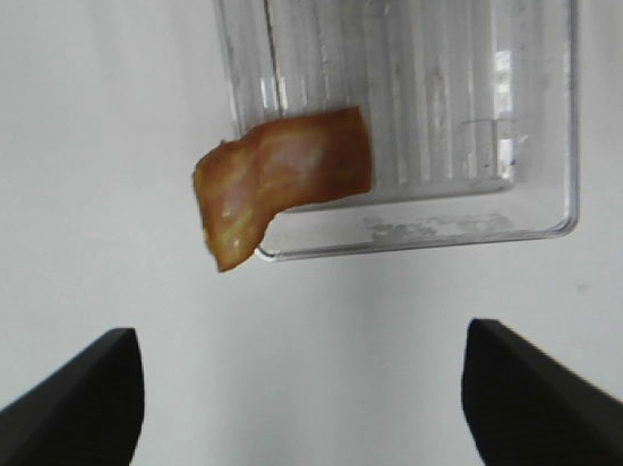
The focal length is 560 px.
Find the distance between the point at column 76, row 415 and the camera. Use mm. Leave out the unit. 88
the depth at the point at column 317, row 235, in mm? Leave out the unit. 282
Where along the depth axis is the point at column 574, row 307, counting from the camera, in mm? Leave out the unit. 295
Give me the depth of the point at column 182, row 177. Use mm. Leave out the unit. 272
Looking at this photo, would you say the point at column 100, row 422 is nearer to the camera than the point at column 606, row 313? Yes
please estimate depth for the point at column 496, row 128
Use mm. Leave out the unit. 268
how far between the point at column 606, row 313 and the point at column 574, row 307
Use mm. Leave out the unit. 17
